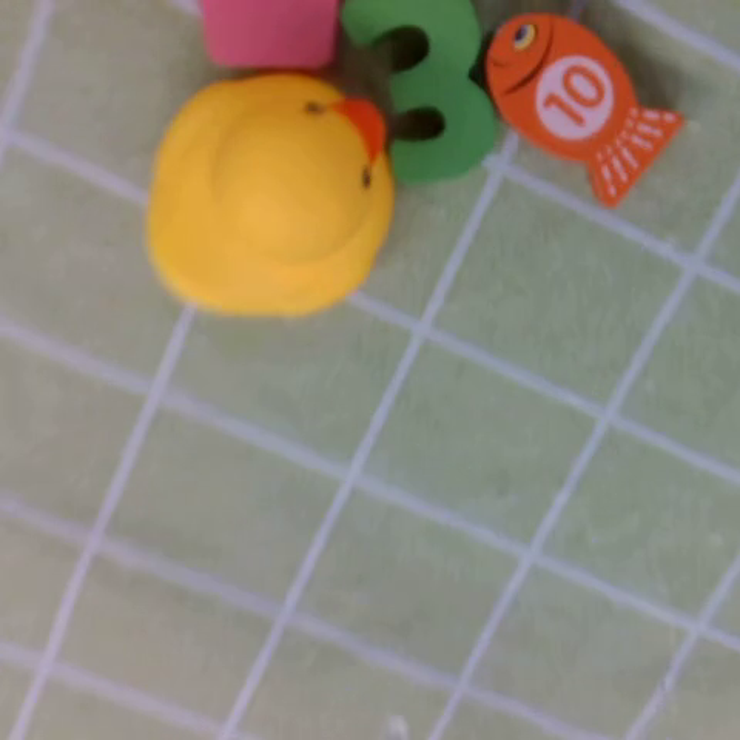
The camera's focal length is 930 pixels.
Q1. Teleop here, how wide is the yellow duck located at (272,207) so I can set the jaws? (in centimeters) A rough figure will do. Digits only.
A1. 5

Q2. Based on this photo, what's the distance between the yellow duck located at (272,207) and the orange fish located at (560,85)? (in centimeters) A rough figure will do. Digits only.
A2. 6

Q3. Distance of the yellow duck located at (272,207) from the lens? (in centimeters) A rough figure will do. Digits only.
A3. 18

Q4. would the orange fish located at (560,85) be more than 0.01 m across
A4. Yes

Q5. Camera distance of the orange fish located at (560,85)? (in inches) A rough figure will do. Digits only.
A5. 8

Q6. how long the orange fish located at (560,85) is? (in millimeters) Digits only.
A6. 42

